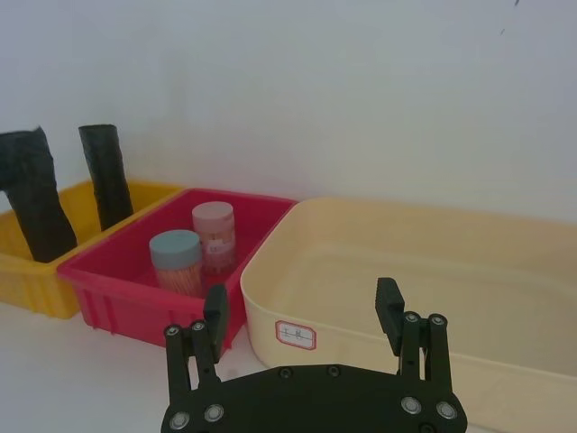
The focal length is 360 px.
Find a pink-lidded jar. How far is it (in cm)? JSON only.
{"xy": [213, 216], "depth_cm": 40.7}
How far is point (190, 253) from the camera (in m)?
0.342
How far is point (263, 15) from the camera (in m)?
0.434
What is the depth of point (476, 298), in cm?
39.4
